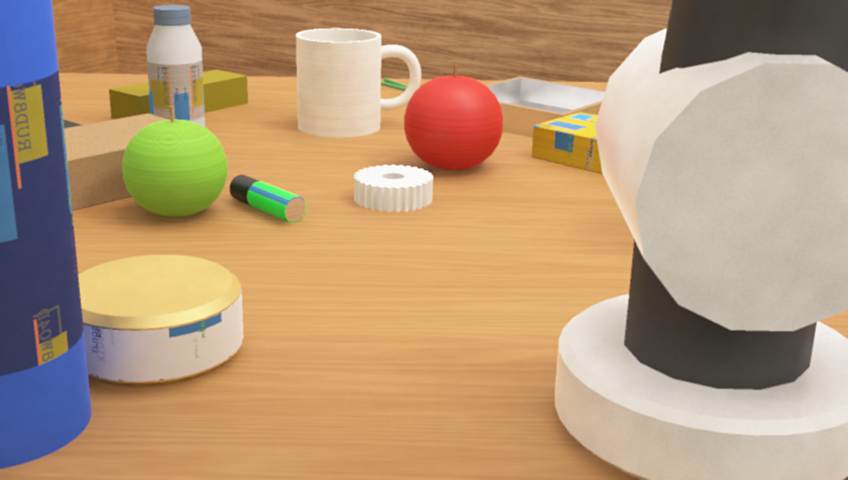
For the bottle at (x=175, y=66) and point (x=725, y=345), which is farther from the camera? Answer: bottle at (x=175, y=66)
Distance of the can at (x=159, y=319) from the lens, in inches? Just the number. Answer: 18.4
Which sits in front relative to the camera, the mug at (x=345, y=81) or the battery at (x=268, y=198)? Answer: battery
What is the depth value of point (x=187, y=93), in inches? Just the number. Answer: 34.6
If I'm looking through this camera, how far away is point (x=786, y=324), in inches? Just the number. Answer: 15.2
